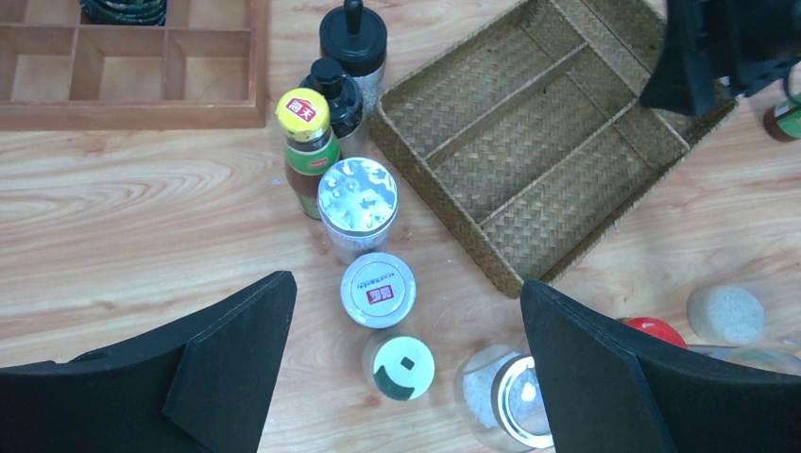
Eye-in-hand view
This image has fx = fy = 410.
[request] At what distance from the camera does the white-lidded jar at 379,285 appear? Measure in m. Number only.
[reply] 0.329
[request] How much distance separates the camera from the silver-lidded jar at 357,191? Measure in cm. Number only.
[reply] 28.8
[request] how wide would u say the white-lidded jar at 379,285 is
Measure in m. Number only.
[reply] 0.061
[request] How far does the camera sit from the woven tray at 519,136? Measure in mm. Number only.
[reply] 483
